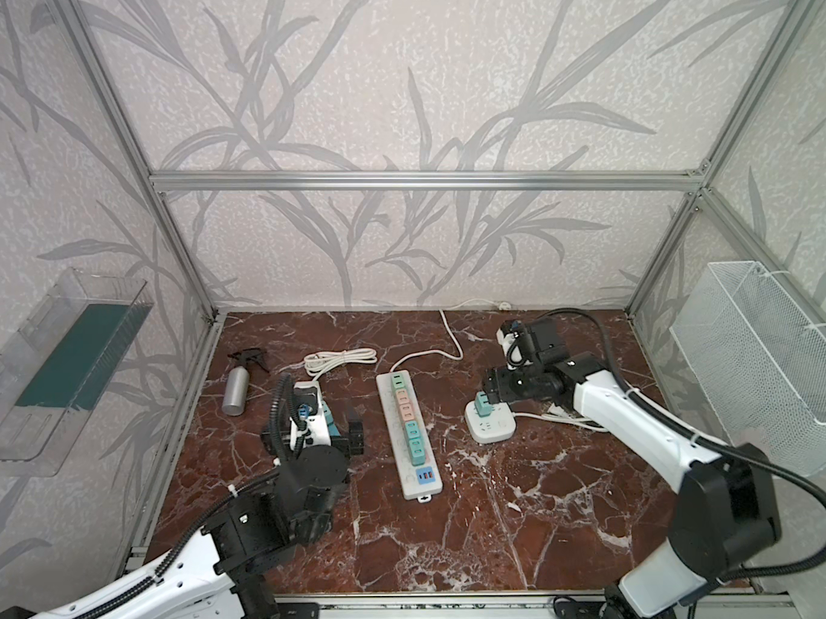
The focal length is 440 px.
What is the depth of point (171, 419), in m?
1.089
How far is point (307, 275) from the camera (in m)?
1.205
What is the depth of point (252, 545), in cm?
48.5
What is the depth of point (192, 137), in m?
0.920
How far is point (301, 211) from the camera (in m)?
1.053
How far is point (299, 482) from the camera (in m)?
0.480
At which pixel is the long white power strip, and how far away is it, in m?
(419, 483), 0.897 m
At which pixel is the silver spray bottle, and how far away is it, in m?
(234, 398), 1.024 m
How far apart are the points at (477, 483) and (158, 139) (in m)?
0.969
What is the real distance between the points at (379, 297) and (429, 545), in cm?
67.8
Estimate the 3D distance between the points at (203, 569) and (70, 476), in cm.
48.4
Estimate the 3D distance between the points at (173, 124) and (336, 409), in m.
0.686
